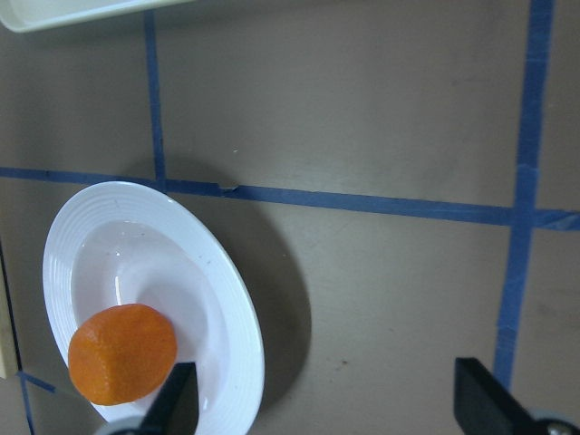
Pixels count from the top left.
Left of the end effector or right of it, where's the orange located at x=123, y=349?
Left.
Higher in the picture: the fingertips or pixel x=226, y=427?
The fingertips.
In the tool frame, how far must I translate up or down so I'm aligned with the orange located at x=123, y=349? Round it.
Down by 2 in.
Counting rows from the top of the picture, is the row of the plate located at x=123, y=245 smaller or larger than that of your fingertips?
Smaller.
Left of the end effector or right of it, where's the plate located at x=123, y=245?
Left.
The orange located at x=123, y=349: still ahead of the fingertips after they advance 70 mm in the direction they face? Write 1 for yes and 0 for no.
1
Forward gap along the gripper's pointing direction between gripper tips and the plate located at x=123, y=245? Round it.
~7 in.
